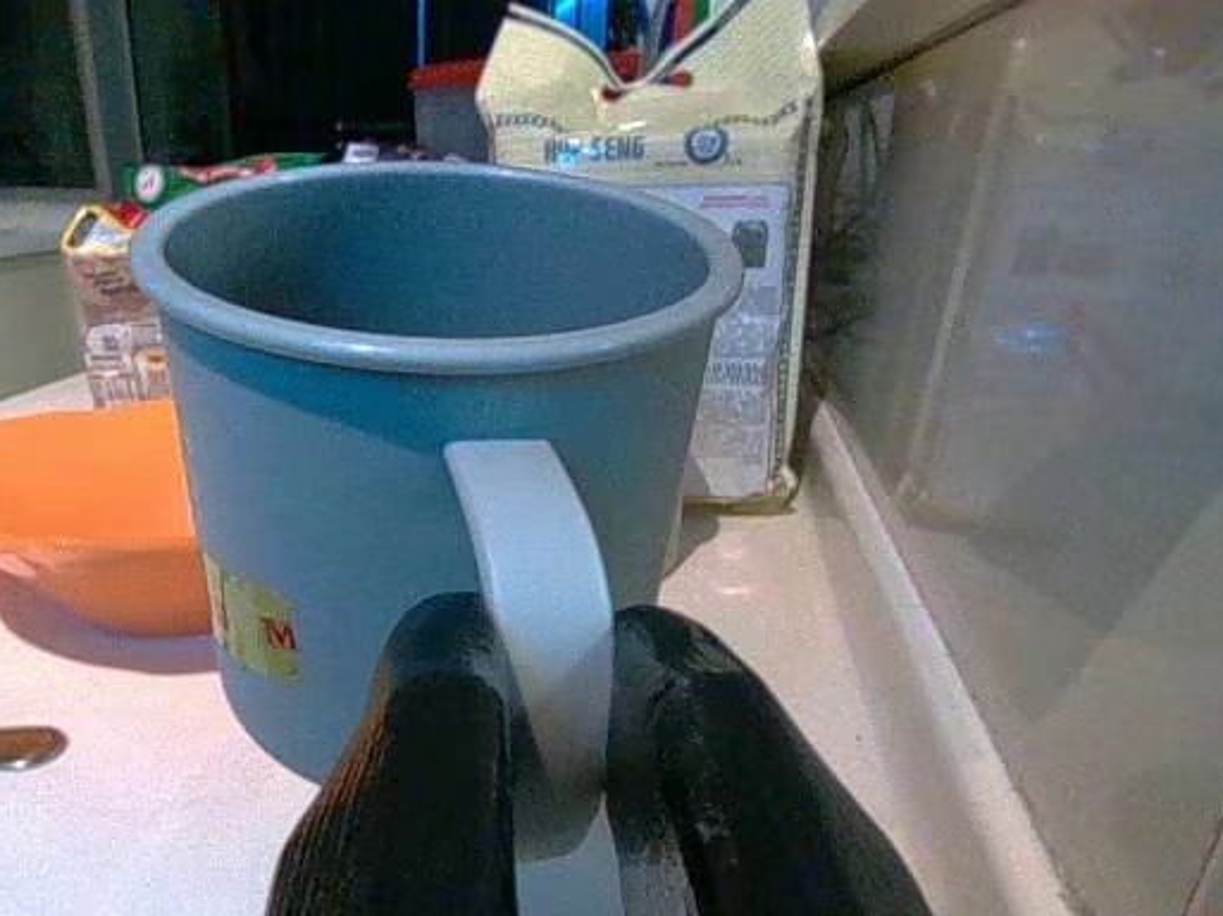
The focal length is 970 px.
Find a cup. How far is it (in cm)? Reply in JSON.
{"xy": [435, 363], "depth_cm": 10.1}
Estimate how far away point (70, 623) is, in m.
0.352
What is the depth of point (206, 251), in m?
0.149
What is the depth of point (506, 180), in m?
0.171
